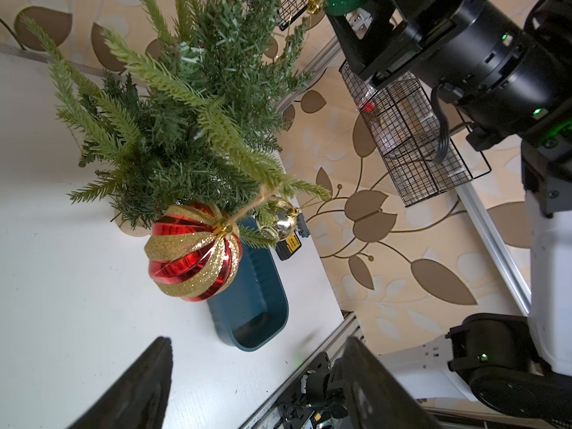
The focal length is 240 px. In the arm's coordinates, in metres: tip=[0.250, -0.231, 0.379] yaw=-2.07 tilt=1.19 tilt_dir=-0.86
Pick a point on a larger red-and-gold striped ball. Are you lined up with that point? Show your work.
Larger red-and-gold striped ball: at (193, 247)
Going straight down, the gripper lands at: (83, 375)
Offset right in the image: about -0.006 m, after correcting for the viewing angle (in raw pixels, the point is right of the landing spot)
Offset up in the image: about 0.062 m
Image right, in the arm's axes = (cos(yaw), sin(yaw)) = (cos(-2.07), sin(-2.07)) = (-0.479, -0.878)
Image up, in the arm's axes = (-sin(yaw), cos(yaw)) = (0.878, -0.479)
Move = offset right * image right + offset up * image up = -0.006 * (-0.479, -0.878) + 0.062 * (0.878, -0.479) = (0.057, -0.024) m
New position = tip + move = (0.250, -0.231) + (0.057, -0.024) = (0.307, -0.255) m
Distance to move = sqrt(0.057^2 + (-0.024)^2) = 0.062 m
Lined up (within 0.02 m)? 0.062 >= 0.02, so no
